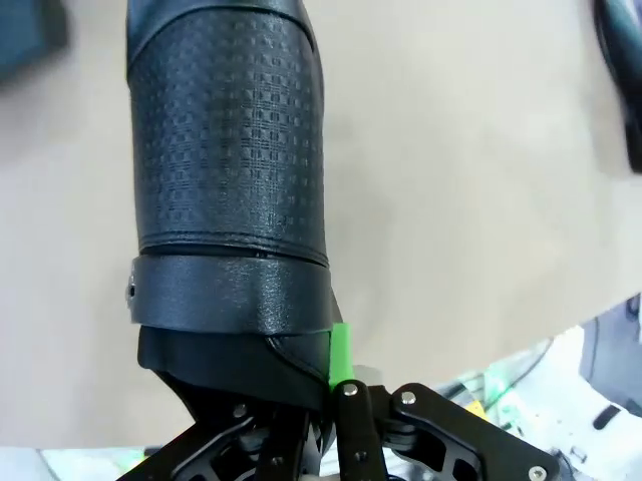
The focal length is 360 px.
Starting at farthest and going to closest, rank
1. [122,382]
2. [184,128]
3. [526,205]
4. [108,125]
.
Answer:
[526,205] → [122,382] → [108,125] → [184,128]

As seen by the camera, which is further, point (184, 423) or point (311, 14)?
point (184, 423)

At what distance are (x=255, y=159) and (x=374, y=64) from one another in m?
0.246

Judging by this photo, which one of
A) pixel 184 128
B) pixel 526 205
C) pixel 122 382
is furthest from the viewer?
pixel 526 205

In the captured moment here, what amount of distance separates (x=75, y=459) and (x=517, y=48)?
85.7 centimetres

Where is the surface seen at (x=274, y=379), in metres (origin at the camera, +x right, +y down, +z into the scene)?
(-0.013, 0.035, 0.092)

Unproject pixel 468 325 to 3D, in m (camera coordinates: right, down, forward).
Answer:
(0.157, 0.085, 0.363)

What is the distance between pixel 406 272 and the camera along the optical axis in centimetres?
33.6

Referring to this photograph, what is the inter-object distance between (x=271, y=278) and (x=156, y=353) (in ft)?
0.125

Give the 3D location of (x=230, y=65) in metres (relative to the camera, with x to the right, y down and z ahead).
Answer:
(-0.024, -0.047, 0.085)

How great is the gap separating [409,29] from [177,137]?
0.282 m

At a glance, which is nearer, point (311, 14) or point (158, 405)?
point (311, 14)

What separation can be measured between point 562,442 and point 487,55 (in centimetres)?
54.2

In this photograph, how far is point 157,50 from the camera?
0.085 m

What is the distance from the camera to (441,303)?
351 millimetres

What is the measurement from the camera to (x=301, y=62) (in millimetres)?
96

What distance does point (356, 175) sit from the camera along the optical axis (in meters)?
0.307

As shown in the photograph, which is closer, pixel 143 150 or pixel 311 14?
pixel 143 150

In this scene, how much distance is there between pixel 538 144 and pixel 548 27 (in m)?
0.144

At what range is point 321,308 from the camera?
10.3 cm

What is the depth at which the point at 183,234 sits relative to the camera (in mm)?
87

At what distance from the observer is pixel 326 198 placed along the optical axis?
1.013 ft

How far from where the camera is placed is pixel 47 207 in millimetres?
266
